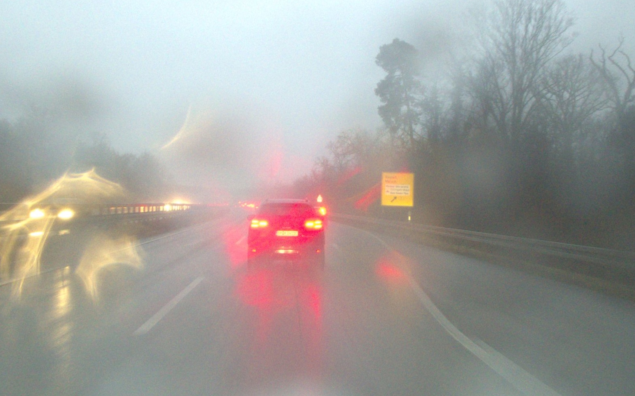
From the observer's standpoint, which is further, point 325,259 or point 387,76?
point 387,76

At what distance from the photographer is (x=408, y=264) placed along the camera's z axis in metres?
45.2

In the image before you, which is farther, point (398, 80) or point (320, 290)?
point (398, 80)

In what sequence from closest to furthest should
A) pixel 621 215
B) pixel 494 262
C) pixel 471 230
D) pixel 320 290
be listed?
pixel 320 290
pixel 494 262
pixel 621 215
pixel 471 230

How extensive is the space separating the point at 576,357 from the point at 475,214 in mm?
38553

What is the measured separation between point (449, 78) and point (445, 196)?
300 inches

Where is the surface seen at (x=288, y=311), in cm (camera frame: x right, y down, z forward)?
(-62, 231, 1392)

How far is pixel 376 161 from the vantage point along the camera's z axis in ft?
149

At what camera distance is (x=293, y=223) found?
46.0 feet

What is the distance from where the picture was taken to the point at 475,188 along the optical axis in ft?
147

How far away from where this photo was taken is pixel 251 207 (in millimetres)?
13900

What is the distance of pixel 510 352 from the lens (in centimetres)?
690

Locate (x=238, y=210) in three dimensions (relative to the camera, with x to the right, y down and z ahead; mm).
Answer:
(-1723, 254, 14198)

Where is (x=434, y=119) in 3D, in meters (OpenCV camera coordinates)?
(7.97, -5.12, 44.78)

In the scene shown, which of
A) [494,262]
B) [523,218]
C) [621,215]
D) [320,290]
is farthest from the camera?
[523,218]

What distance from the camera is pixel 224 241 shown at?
14.1 meters

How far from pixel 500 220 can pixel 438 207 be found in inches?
536

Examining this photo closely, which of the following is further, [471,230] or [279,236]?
[471,230]

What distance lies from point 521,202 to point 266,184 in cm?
1983

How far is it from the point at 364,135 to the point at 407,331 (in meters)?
13.2

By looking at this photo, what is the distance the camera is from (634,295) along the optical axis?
11.5 metres

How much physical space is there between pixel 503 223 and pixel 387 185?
1473cm

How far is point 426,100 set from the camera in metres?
44.7
